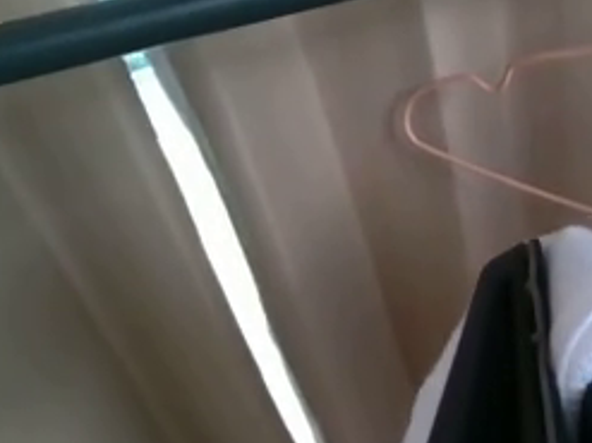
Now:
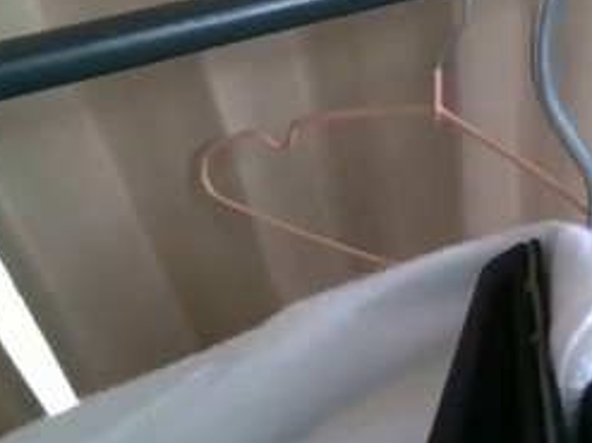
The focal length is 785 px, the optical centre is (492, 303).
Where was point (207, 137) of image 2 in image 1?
[417, 79]
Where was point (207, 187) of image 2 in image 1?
[408, 134]
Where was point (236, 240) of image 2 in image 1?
[430, 182]
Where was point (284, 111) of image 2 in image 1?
[490, 52]
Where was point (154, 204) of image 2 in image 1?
[360, 141]
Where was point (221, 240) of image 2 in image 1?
[417, 181]
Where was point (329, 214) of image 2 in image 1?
[520, 160]
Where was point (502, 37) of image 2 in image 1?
out of view
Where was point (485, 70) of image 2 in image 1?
out of view
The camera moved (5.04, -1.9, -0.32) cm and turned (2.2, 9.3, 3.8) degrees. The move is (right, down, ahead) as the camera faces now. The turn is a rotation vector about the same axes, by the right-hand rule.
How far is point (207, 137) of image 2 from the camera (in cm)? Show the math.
In image 1: (417, 79)
Lens distortion: small
Without the rotation = (417, 79) rotated by (-2.2, -9.3, -3.8) degrees = (273, 115)
Shift in x = 273 − 207 = 66 px
Pixels from centre = 273 − 492 = -219 px
Depth = (focal length × move right − pixels from centre × move ahead) ÷ shift = (785 × 5.04 − (-219) × (-0.32)) ÷ 66 = (3956.4 − 70.08) ÷ 66 = 3886.32 ÷ 66 = 58.9 cm
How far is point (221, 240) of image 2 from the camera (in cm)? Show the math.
In image 1: (417, 181)
Lens distortion: small
Without the rotation = (417, 181) rotated by (-2.2, -9.3, -3.8) degrees = (279, 218)
Shift in x = 279 − 221 = 58 px
Pixels from centre = 279 − 492 = -213 px
Depth = (focal length × move right − pixels from centre × move ahead) ÷ shift = (785 × 5.04 − (-213) × (-0.32)) ÷ 58 = (3956.4 − 68.16) ÷ 58 = 3888.24 ÷ 58 = 67.0 cm
